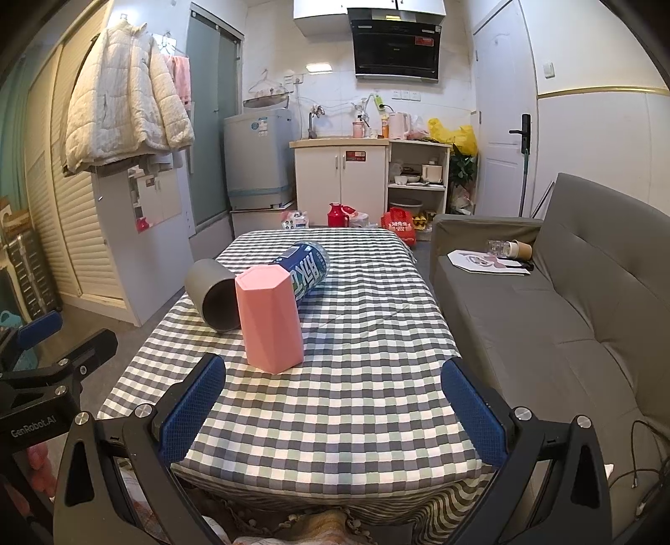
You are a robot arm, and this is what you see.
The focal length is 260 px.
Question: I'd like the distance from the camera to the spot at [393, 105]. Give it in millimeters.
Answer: Estimated at 1837 mm.

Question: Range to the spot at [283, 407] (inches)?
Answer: Somewhere near 8 in.

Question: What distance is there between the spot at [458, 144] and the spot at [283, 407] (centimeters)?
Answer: They're about 215 cm apart.

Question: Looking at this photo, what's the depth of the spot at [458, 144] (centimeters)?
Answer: The camera is 167 cm from the spot at [458, 144].

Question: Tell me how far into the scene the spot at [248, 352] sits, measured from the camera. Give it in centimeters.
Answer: Close to 25 cm.

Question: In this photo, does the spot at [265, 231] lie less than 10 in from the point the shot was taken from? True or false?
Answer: false

